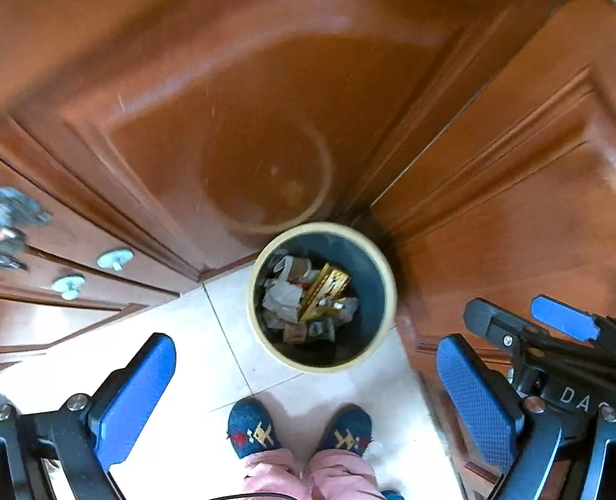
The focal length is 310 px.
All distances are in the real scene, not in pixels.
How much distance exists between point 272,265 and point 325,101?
1.279 ft

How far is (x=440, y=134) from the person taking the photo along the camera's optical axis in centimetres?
32.7

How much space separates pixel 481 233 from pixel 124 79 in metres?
0.364

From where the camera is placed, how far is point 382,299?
0.487 m

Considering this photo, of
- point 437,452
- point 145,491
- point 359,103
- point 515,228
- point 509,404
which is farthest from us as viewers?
point 437,452

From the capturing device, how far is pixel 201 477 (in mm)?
565

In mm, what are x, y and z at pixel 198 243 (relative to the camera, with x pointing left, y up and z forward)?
(133, 7, 365)

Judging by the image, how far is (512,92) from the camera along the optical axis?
20.8 centimetres

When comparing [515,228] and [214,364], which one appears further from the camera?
[214,364]

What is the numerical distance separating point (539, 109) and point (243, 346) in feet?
2.135

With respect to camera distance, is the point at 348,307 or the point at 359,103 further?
the point at 348,307

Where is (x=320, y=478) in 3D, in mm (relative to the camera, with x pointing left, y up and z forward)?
(-26, -433, 474)

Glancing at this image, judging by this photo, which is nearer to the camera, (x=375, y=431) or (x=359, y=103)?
(x=359, y=103)

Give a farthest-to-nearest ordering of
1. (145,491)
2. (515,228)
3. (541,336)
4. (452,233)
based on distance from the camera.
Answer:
(145,491) > (452,233) > (515,228) > (541,336)

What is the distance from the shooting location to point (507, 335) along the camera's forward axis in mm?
113

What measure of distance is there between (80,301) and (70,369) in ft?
1.344

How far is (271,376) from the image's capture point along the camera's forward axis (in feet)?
2.102

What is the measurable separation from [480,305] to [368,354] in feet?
1.070

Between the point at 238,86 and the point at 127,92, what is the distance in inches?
2.14

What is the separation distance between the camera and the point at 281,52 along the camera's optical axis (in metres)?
0.121

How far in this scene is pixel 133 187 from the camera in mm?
174

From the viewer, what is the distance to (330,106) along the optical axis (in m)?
0.192

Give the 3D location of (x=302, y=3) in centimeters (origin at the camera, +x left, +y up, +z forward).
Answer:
(0.1, 9.6, 9.3)
